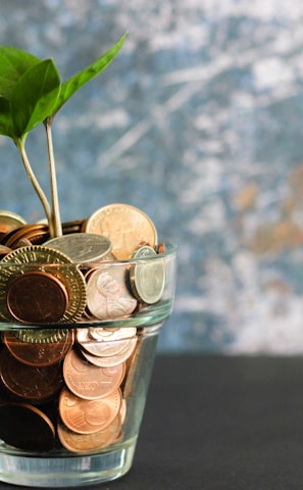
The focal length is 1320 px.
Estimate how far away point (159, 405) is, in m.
0.542
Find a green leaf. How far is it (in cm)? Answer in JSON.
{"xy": [87, 75], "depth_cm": 40.7}
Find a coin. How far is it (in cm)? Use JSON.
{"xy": [122, 228], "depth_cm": 44.1}
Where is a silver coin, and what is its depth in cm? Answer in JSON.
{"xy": [82, 246], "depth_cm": 41.1}
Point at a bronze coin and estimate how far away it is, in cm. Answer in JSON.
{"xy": [39, 349], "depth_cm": 40.3}
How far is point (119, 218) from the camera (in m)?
0.444
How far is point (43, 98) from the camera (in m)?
0.401
